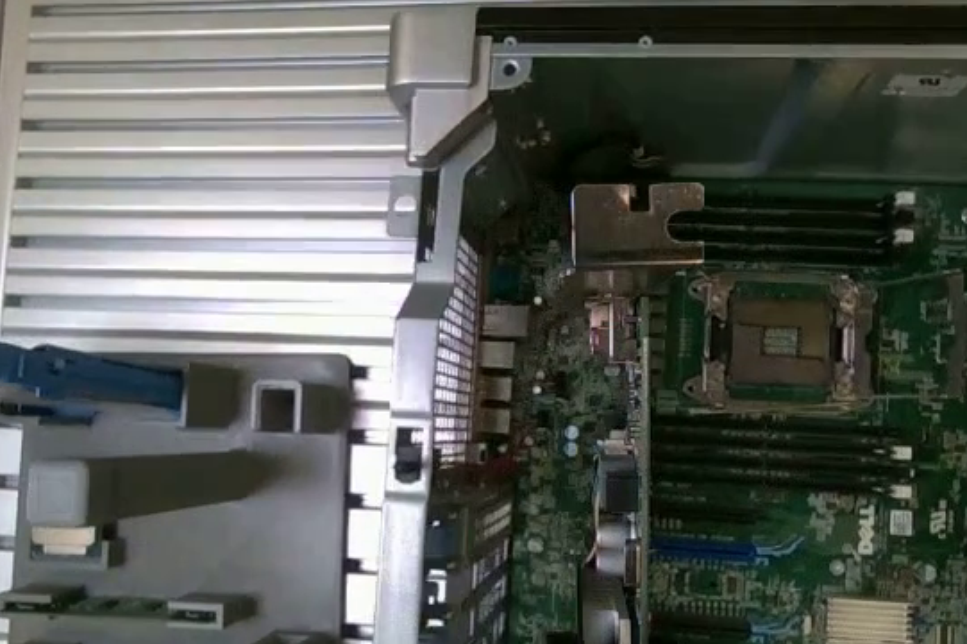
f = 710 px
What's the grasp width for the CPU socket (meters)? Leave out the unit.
0.086
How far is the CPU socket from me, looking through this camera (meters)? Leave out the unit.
0.382
